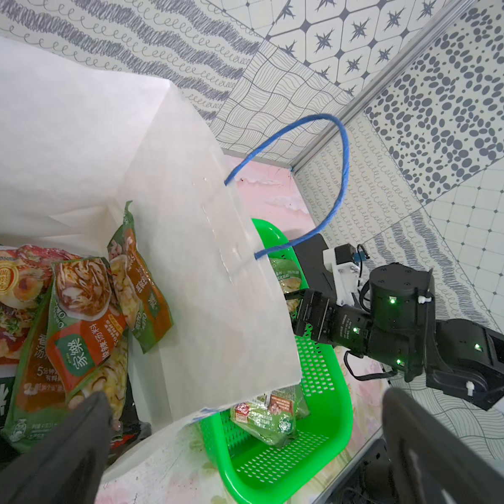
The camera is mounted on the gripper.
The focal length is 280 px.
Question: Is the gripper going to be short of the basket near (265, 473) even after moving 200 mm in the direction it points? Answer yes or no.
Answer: No.

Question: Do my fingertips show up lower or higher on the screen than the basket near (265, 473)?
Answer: The fingertips are higher in the photo.

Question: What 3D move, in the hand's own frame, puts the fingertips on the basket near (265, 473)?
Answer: Move the gripper 2.3 cm to the right, 31.8 cm down and 13.6 cm forward.

